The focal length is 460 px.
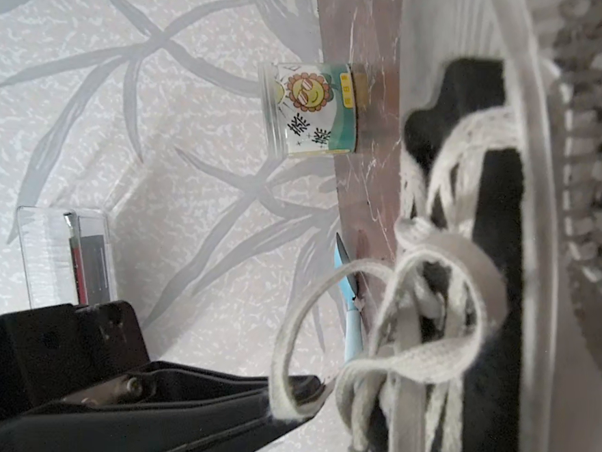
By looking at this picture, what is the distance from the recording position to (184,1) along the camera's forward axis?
2.483 feet

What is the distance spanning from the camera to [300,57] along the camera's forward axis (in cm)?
75.6

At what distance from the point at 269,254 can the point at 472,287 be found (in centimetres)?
67.8

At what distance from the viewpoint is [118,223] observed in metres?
0.755

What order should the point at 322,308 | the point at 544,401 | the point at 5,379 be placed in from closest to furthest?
1. the point at 544,401
2. the point at 5,379
3. the point at 322,308

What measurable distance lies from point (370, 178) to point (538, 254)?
1.139ft

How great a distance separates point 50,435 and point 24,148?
0.694 metres

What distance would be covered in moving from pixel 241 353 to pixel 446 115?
0.690 m

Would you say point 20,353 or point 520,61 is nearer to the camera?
point 520,61

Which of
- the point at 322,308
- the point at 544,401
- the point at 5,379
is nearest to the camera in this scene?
the point at 544,401

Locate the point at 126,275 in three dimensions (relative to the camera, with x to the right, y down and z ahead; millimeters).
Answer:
(-241, 73, 755)

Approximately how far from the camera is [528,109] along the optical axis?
82mm

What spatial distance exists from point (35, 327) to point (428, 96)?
145mm

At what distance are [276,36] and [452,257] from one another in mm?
722

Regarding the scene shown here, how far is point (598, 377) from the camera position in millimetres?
85

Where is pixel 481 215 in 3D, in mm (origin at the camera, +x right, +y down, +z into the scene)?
(36, -2, 87)

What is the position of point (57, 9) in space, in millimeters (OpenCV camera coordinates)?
(-304, -262, 755)

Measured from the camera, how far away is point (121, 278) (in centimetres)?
75.4

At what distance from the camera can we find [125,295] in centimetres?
75.4

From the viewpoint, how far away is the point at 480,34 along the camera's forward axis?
0.292 feet

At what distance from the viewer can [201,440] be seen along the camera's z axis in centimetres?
13.8

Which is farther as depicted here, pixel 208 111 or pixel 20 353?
pixel 208 111

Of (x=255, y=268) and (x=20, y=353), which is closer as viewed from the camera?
(x=20, y=353)
